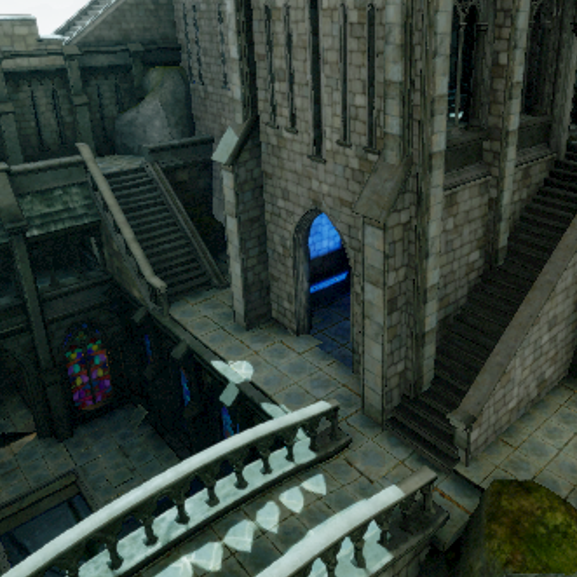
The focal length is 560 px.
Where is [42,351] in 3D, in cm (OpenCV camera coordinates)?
(-937, 218, 2405)

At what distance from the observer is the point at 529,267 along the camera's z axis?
49.6 feet

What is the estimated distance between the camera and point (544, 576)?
10.7 meters

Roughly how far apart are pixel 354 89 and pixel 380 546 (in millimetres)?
10196

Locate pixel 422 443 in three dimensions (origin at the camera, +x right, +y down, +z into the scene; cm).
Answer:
(347, 382, 1445)

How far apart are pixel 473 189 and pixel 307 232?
18.5ft

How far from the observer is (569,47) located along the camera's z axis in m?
14.8

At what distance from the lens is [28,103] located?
2459cm

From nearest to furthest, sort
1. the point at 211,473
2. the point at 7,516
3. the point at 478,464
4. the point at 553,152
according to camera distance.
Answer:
the point at 211,473 → the point at 478,464 → the point at 553,152 → the point at 7,516

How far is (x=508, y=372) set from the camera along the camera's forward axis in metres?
13.7

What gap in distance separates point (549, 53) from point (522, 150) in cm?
299

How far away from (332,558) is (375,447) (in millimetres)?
4400

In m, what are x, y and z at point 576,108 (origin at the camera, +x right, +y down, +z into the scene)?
(10.63, -6.63, 18.64)

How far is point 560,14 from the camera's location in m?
14.5

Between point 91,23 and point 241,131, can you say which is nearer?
point 241,131

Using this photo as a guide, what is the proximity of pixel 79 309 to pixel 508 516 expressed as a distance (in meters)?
18.3

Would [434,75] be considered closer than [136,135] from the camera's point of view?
Yes

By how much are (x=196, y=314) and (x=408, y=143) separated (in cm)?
1176

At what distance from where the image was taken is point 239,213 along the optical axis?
59.8 feet

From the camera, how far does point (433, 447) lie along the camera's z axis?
563 inches

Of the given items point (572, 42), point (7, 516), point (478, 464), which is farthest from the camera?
point (7, 516)

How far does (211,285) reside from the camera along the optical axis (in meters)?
23.3

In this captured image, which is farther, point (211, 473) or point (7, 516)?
point (7, 516)
